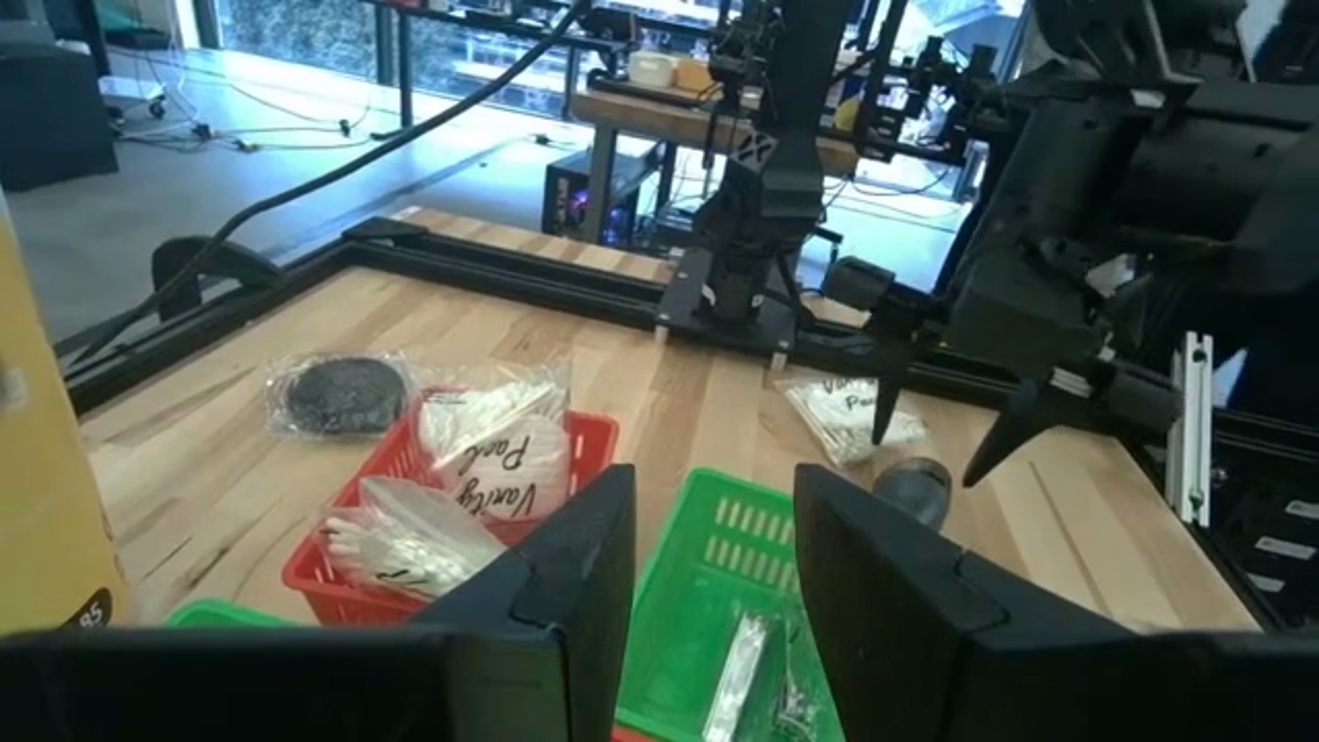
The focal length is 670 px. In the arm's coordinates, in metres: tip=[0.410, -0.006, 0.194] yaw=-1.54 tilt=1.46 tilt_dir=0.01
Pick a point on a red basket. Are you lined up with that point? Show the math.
Red basket: at (345, 604)
Spot straight below the gripper: below the picture
Gap right in the picture ≈ -0.112 m
Gap up in the picture ≈ 0.099 m
Picture right, in the arm's axes = (cos(yaw), sin(yaw)) = (cos(-1.54), sin(-1.54)) = (0.031, -1.000)
Picture up, in the arm's axes = (-sin(yaw), cos(yaw)) = (1.000, 0.031)
Move = gap right × picture right + gap up × picture up = -0.112 × (0.031, -1.000) + 0.099 × (1.000, 0.031) = (0.096, 0.115) m
New position = tip + move = (0.410, -0.006) + (0.096, 0.115) = (0.506, 0.109) m
Distance to move = √(0.096² + 0.115²) = 0.150 m
Lined up (within 0.02 m)? 0.150 ≥ 0.02, so no
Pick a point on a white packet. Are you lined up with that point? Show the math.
White packet: at (831, 400)
Spot straight below the gripper: below the picture
Gap right in the picture ≈ 0.141 m
Gap up in the picture ≈ 0.357 m
Picture right, in the arm's axes = (cos(yaw), sin(yaw)) = (cos(-1.54), sin(-1.54)) = (0.031, -1.000)
Picture up, in the arm's axes = (-sin(yaw), cos(yaw)) = (1.000, 0.031)
Move = gap right × picture right + gap up × picture up = 0.141 × (0.031, -1.000) + 0.357 × (1.000, 0.031) = (0.361, -0.130) m
New position = tip + move = (0.410, -0.006) + (0.361, -0.130) = (0.771, -0.136) m
Distance to move = √(0.361² + (-0.130)²) = 0.384 m
Lined up (within 0.02 m)? 0.384 ≥ 0.02, so no
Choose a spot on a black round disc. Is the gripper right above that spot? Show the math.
Black round disc: at (345, 398)
Spot straight below the gripper: below the picture
Gap right in the picture ≈ -0.197 m
Gap up in the picture ≈ 0.295 m
Picture right, in the arm's axes = (cos(yaw), sin(yaw)) = (cos(-1.54), sin(-1.54)) = (0.031, -1.000)
Picture up, in the arm's axes = (-sin(yaw), cos(yaw)) = (1.000, 0.031)
Move = gap right × picture right + gap up × picture up = -0.197 × (0.031, -1.000) + 0.295 × (1.000, 0.031) = (0.289, 0.206) m
New position = tip + move = (0.410, -0.006) + (0.289, 0.206) = (0.699, 0.200) m
Distance to move = √(0.289² + 0.206²) = 0.355 m
Lined up (within 0.02 m)? 0.355 ≥ 0.02, so no
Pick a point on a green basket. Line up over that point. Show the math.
Green basket: at (722, 569)
Spot straight below the gripper: below the picture
Gap right in the picture ≈ 0.050 m
Gap up in the picture ≈ 0.190 m
Picture right, in the arm's axes = (cos(yaw), sin(yaw)) = (cos(-1.54), sin(-1.54)) = (0.031, -1.000)
Picture up, in the arm's axes = (-sin(yaw), cos(yaw)) = (1.000, 0.031)
Move = gap right × picture right + gap up × picture up = 0.050 × (0.031, -1.000) + 0.190 × (1.000, 0.031) = (0.192, -0.044) m
New position = tip + move = (0.410, -0.006) + (0.192, -0.044) = (0.602, -0.050) m
Distance to move = √(0.192² + (-0.044)²) = 0.197 m
Already lined up (within 0.02 m)? 0.197 ≥ 0.02, so no
